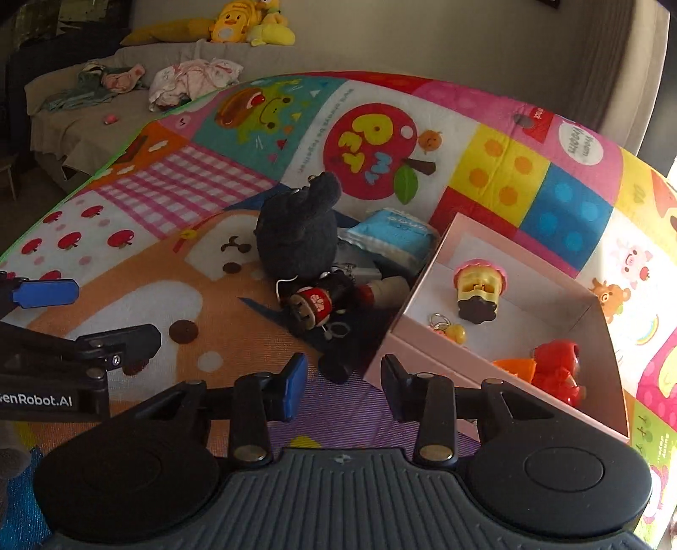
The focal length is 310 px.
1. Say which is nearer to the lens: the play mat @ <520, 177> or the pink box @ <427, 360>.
From the camera's viewpoint, the closer of the play mat @ <520, 177> and the pink box @ <427, 360> is the pink box.
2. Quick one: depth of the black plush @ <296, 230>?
The range from the camera to the black plush @ <296, 230> is 214 mm.
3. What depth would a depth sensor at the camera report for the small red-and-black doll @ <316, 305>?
Judging by eye, the small red-and-black doll @ <316, 305> is 226 mm from the camera.
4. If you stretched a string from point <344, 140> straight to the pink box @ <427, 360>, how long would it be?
Straight-line distance, point <344, 140> to the pink box @ <427, 360>: 313 mm.
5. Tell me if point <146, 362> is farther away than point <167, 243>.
No.
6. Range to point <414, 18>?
Along the camera's viewing axis, point <414, 18> is 855 mm out.
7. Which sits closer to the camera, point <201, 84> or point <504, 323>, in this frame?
When point <201, 84> and point <504, 323> are compared by distance to the camera, the closer is point <504, 323>.
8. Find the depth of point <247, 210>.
The scene depth at point <247, 210> is 348 mm.
